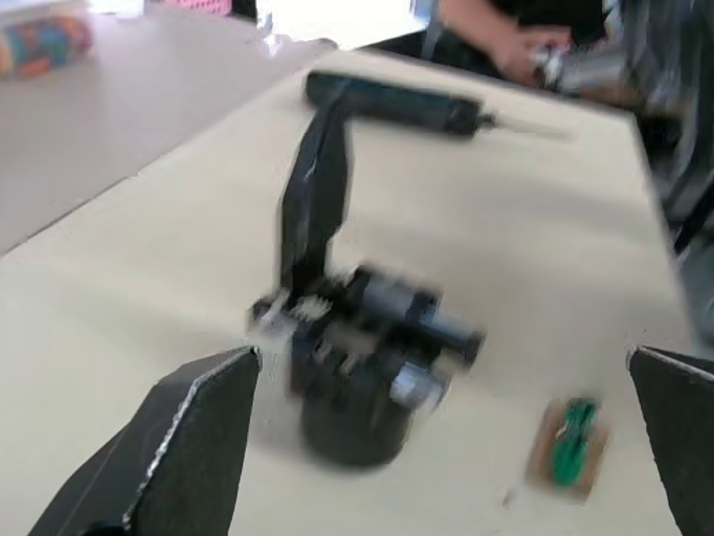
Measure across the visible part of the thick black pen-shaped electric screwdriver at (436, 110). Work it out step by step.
Real size ≈ 3.5 cm
Edges: (433, 130), (440, 91)
Size in pixels = √((440 - 433)² + (130 - 91)²) = 40 px
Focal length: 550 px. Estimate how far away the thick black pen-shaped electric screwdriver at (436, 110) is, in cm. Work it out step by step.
Depth = focal length · real size / size in pixels = 550 · 3.5 / 40 = 48.1 cm
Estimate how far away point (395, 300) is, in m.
0.21
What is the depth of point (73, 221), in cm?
32.4
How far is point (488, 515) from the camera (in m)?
0.22
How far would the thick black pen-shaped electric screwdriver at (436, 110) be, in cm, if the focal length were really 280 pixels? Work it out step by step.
Depth = focal length · real size / size in pixels = 280 · 3.5 / 40 = 24.5 cm
